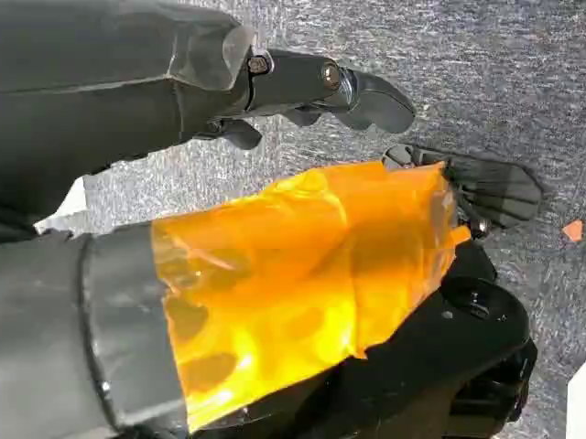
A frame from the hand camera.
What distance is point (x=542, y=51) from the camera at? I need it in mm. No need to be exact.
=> 490 millimeters
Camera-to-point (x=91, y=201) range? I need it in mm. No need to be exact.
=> 1402 millimeters
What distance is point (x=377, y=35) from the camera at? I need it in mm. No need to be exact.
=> 616 millimeters
